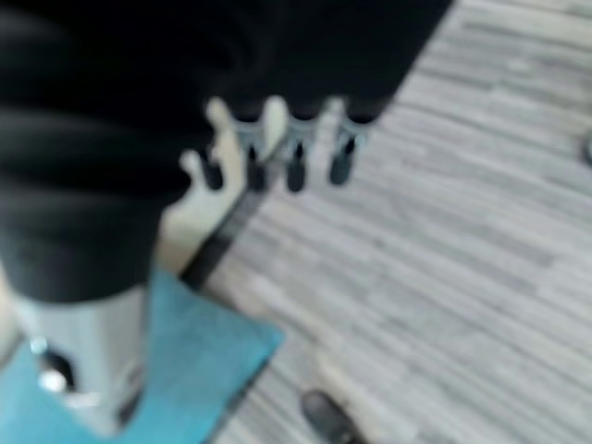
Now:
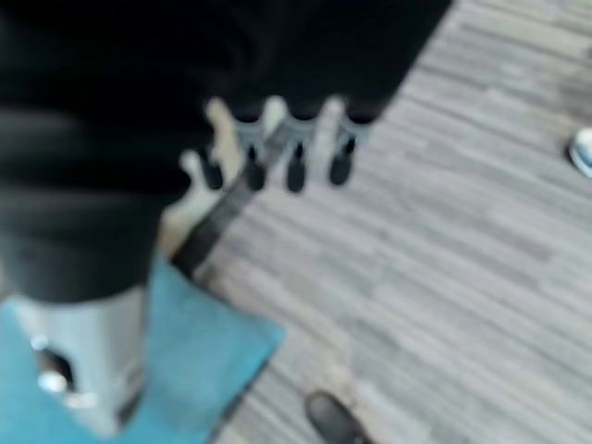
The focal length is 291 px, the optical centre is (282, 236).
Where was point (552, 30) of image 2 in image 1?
[566, 20]
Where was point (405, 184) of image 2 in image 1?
[403, 192]
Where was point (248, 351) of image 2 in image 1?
[248, 353]
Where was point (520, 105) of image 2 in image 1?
[527, 104]
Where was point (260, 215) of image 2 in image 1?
[264, 226]
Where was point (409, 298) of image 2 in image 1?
[402, 304]
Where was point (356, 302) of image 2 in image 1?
[351, 308]
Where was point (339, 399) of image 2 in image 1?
[332, 397]
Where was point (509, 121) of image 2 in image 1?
[514, 121]
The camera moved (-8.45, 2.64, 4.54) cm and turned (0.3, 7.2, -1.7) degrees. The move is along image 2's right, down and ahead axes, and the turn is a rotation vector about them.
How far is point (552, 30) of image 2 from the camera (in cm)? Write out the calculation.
Same point in image 1: (566, 20)
Lens distortion: too large to triangulate
Depth ≈ 79.0 cm
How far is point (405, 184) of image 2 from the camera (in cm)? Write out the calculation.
Same point in image 1: (403, 192)
Lens distortion: small
With the camera's turn undone = (403, 192) rotated by (-0.3, -7.2, 1.7) degrees = (363, 198)
Parallax in x = 363 - 405 = -42 px
Pixels from centre = 363 - 282 = 81 px
Depth = (focal length · move right - pixels from centre · move ahead) / parallax = (291 · (-8.45) - 81 · 4.54) / (-42) = (-2458.95 - 367.74) / (-42) = -2826.69 / (-42) = 67.3 cm
